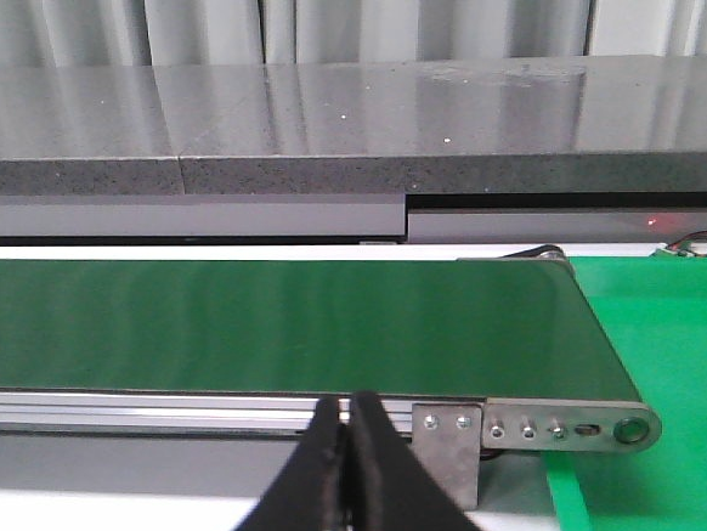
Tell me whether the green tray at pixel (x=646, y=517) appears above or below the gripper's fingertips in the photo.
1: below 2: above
1

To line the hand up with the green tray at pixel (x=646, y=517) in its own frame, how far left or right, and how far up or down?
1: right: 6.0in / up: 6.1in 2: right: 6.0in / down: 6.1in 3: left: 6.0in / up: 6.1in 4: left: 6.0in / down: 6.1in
2

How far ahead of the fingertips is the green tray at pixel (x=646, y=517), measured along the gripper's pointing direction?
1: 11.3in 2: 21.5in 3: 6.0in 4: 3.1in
3

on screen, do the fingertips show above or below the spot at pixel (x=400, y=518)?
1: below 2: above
2

